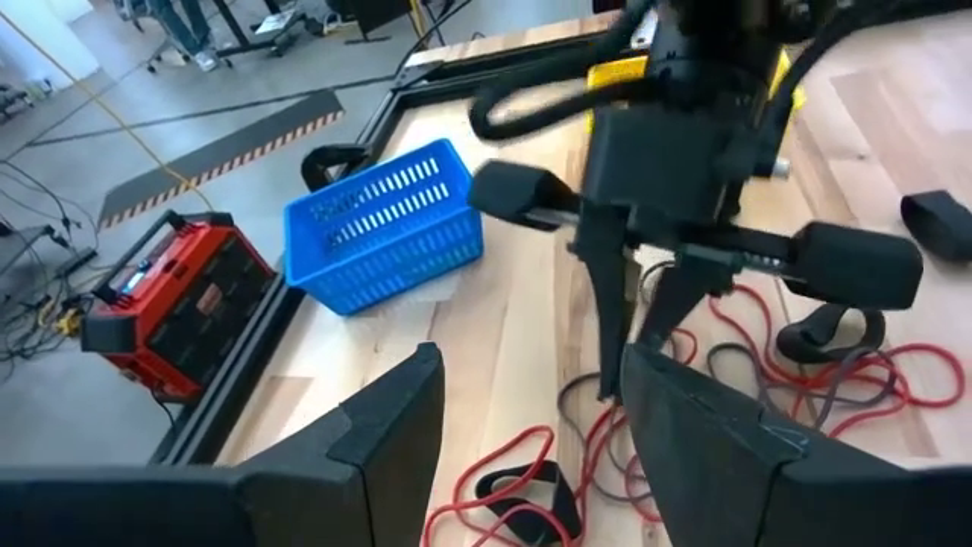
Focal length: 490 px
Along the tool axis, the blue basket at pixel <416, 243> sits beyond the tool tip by 24.6 cm.
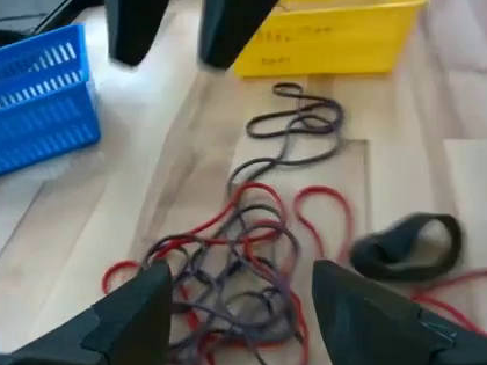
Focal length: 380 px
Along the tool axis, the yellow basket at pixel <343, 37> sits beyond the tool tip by 19.7 cm.
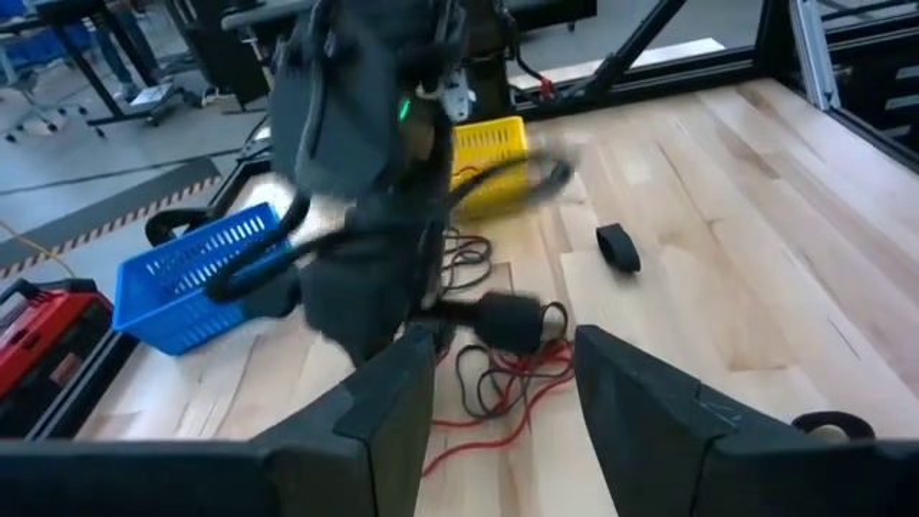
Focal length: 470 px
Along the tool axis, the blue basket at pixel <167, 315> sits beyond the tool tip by 24.5 cm.
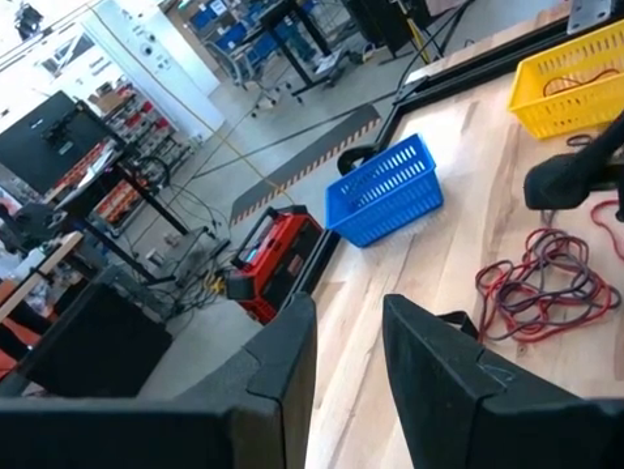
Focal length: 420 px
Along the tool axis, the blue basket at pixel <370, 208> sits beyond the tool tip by 39.5 cm.
